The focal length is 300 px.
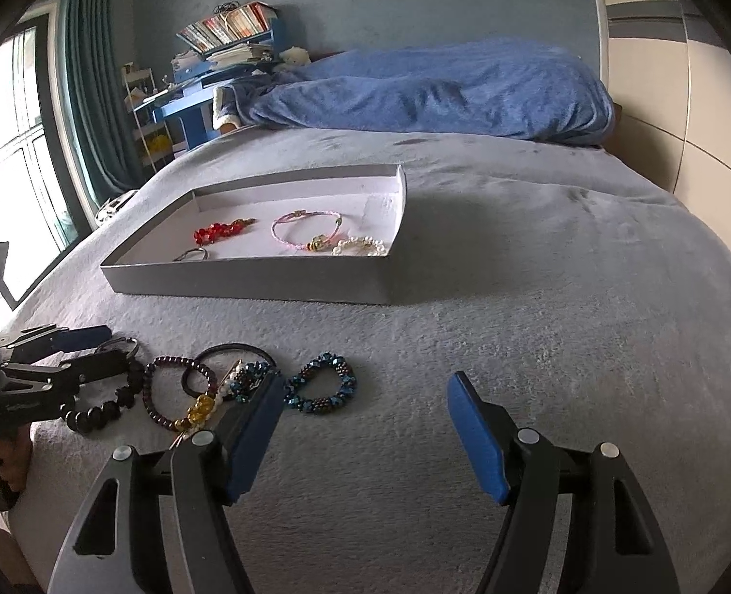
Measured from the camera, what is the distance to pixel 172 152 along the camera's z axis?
171.3 centimetres

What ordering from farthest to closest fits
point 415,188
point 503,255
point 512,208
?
point 415,188 > point 512,208 > point 503,255

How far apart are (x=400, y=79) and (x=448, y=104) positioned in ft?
0.613

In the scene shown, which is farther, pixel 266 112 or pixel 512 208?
pixel 266 112

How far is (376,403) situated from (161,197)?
1.942 ft

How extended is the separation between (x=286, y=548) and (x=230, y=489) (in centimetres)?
6.2

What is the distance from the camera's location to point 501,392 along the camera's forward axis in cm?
13.6

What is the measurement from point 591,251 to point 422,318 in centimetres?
19.9

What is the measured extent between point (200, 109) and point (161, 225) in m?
1.915

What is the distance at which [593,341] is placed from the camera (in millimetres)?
149

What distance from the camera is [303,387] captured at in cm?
14.9

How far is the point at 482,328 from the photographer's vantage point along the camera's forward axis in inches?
6.70

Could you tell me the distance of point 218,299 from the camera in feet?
0.699

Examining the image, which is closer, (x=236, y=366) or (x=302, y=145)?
(x=236, y=366)

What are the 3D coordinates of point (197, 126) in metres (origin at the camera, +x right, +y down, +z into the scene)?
(-1.130, -1.170, 1.545)

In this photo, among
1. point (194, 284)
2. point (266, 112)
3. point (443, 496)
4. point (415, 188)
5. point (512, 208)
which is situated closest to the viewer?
point (443, 496)

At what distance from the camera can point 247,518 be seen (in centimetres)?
9.4

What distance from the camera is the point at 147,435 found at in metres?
0.122

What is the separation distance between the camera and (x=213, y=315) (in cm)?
19.9

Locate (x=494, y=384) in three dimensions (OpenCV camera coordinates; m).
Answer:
(0.067, 0.045, 0.140)

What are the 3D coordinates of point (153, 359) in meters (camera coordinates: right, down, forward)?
(-0.150, 0.043, 0.168)

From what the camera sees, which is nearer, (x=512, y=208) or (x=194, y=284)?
(x=194, y=284)

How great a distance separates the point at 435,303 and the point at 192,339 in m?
0.169
